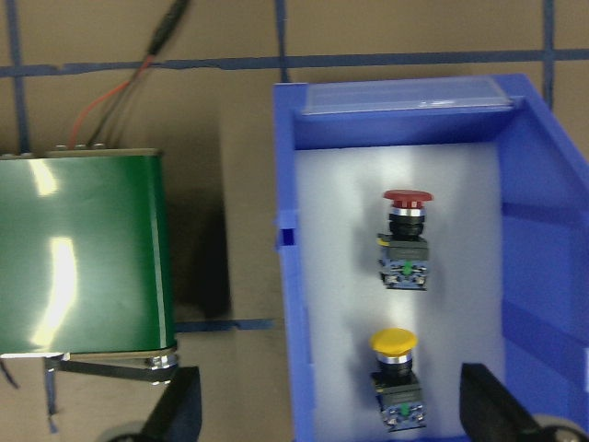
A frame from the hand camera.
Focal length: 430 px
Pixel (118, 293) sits 33.0 centimeters from the camera.
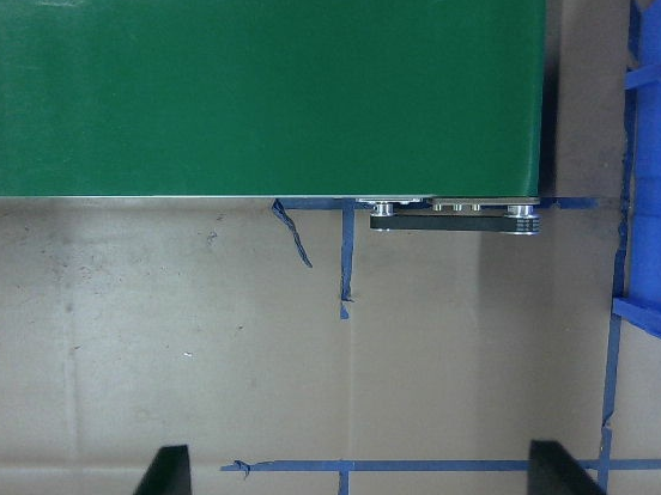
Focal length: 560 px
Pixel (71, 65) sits 39.4 centimeters from the camera.
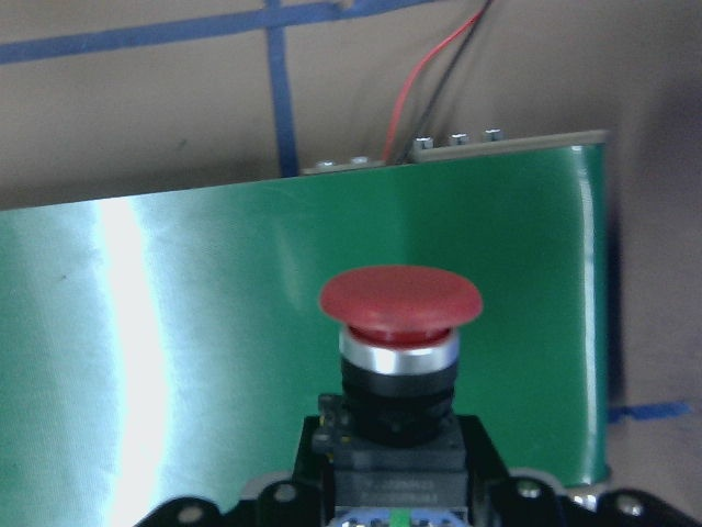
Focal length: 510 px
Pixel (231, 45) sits 26.7 centimeters from the camera.
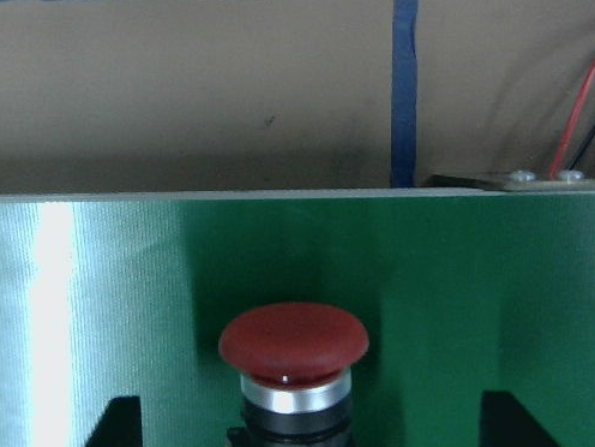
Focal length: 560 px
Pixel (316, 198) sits 16.6 centimeters from the camera.
